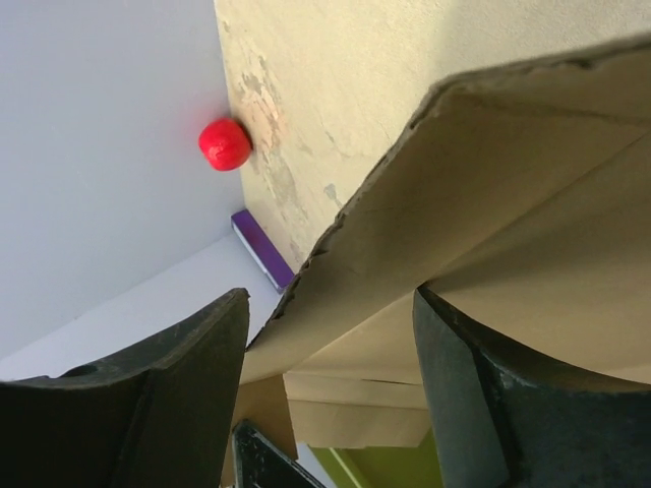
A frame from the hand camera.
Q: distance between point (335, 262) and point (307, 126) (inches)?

Around 14.4 in, point to point.

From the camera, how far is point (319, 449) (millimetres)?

448 mm, roughly.

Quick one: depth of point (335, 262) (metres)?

That's 0.121 m.

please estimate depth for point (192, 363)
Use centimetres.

It's roughly 8.8 cm from the lens.

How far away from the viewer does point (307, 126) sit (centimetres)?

45.5 cm or so.

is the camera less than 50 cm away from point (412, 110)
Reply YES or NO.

YES

